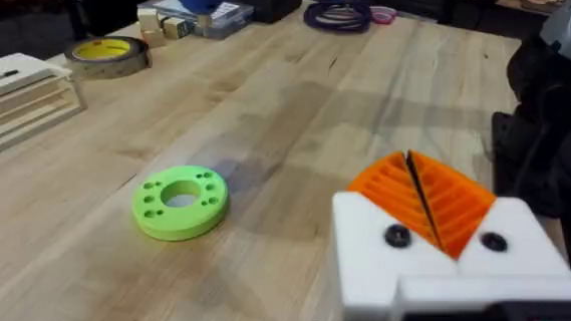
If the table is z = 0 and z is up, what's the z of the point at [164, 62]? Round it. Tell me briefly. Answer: It's 0 inches up.
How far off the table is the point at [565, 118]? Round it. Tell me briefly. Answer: Its height is 4 inches.
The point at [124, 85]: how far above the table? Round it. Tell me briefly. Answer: It's 0 inches up.
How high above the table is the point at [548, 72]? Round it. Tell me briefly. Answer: Its height is 5 inches.
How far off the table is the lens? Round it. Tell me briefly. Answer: The camera is at 11 inches.
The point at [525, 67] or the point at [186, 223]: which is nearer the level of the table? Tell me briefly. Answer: It's the point at [186, 223].
